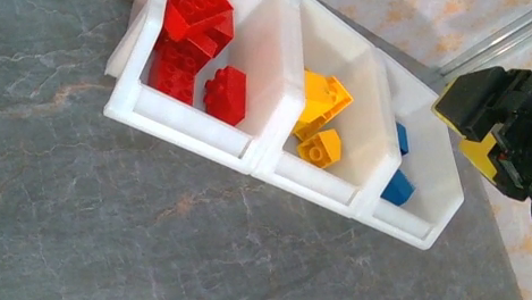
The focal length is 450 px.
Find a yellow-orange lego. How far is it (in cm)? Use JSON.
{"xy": [319, 150], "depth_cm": 42.4}
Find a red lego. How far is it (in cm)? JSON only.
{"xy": [224, 99], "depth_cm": 36.2}
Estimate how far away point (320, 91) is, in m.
0.387
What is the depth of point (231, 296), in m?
0.330
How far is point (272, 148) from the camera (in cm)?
34.5
